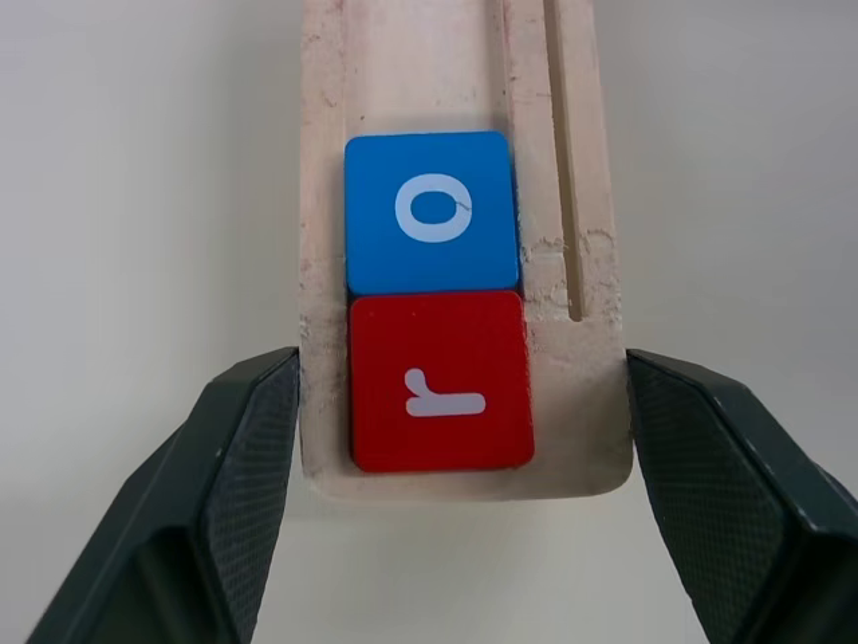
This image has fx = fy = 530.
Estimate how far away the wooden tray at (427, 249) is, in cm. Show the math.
Real span ≈ 6.1 cm
Edge pixels: (300, 249), (614, 249)
Apparent span = 614 - 300 = 314 px
Distance from the camera = focal length * real span / apparent span = 530 * 6.1 / 314 = 10.3 cm
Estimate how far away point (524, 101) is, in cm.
10.5
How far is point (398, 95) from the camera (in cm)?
11.1
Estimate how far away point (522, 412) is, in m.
0.090
